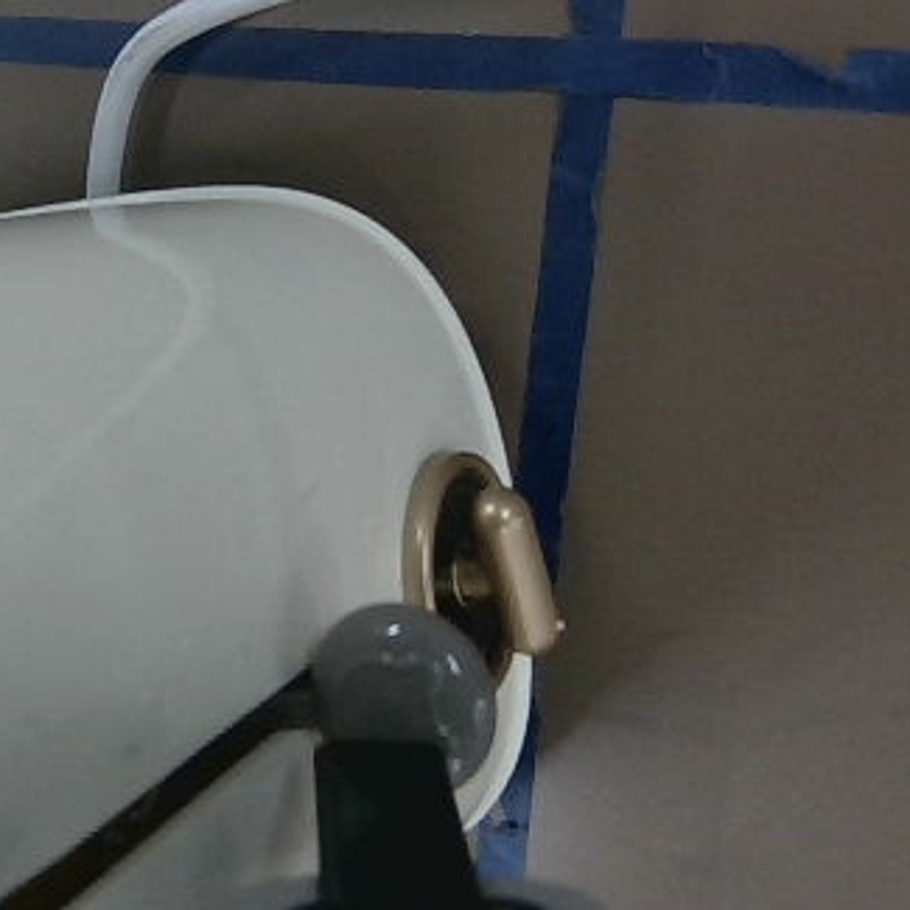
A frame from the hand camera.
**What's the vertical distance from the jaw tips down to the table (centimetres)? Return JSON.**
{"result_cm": 9}

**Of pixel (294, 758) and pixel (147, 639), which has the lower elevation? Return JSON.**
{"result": "pixel (294, 758)"}

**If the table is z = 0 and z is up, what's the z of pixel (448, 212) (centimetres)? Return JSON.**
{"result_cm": 0}

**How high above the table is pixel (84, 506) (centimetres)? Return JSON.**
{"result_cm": 12}

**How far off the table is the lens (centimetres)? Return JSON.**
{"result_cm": 23}

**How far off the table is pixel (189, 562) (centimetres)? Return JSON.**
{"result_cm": 11}

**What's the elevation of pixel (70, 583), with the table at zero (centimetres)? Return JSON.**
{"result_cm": 13}

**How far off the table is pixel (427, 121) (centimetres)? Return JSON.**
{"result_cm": 0}

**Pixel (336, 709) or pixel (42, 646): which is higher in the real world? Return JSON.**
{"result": "pixel (42, 646)"}

